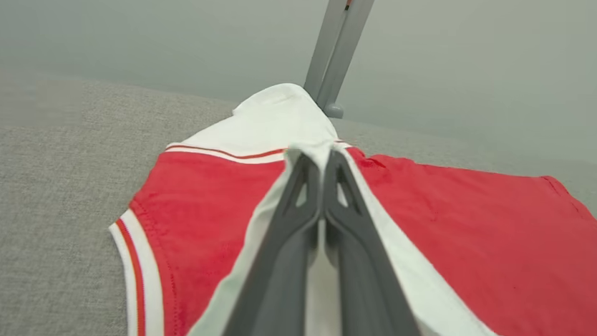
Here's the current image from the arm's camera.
depth of the spot at x=69, y=333
(Unit: inches) Digits only.
6.2
How far off is the spot at x=544, y=264 from whoever took this picture? (Unit: inches) Digits only.
10.7
How far is the spot at x=459, y=205 from me, looking through this camera? (Unit: inches) Digits only.
11.9
Tell me the distance from the viewpoint to the spot at x=381, y=142. (Unit: inches) Digits only.
14.7
How far into the scene is the spot at x=49, y=253, counting from the camera? (Unit: inches) Digits only.
7.1
